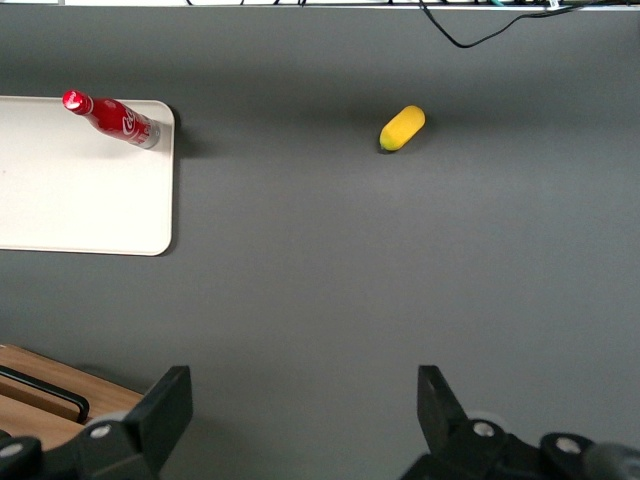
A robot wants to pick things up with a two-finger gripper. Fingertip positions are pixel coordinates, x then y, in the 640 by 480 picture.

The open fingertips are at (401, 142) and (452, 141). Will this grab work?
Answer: No

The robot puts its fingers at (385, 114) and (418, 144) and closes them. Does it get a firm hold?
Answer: Yes

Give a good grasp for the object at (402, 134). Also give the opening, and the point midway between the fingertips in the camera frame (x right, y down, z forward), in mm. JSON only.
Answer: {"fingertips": [[387, 117], [413, 143]], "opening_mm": 61, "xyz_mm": [125, -181, 635]}

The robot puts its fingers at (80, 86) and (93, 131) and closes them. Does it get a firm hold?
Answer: Yes

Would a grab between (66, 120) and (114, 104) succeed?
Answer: Yes

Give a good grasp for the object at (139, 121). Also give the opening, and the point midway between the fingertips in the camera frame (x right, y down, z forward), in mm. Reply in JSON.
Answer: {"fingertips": [[88, 127], [102, 94]], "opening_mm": 48, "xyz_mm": [-309, -174, 515]}

